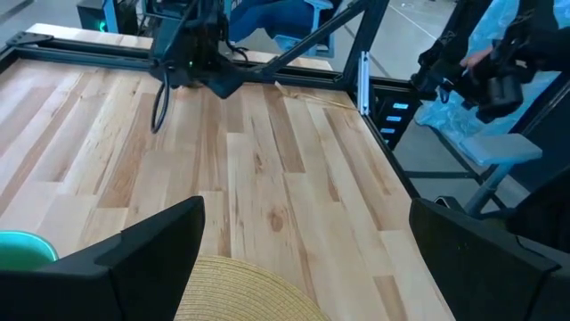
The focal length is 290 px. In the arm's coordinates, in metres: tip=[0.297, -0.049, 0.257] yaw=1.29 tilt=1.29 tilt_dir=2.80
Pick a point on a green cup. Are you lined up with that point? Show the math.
Green cup: at (28, 252)
Spot straight below the gripper: below the picture
Error right in the picture: about -0.186 m
Error up in the picture: about 0.060 m
Picture right, in the arm's axes = (cos(yaw), sin(yaw)) = (cos(1.29), sin(1.29)) = (0.277, 0.961)
Picture up, in the arm's axes = (-sin(yaw), cos(yaw)) = (-0.961, 0.277)
Move = error right * picture right + error up * picture up = -0.186 * (0.277, 0.961) + 0.060 * (-0.961, 0.277) = (-0.109, -0.162) m
Target = tip + move = (0.297, -0.049) + (-0.109, -0.162) = (0.188, -0.211) m
Distance to move = sqrt((-0.109)^2 + (-0.162)^2) = 0.195 m
Lined up (within 0.02 m)? 0.195 >= 0.02, so no
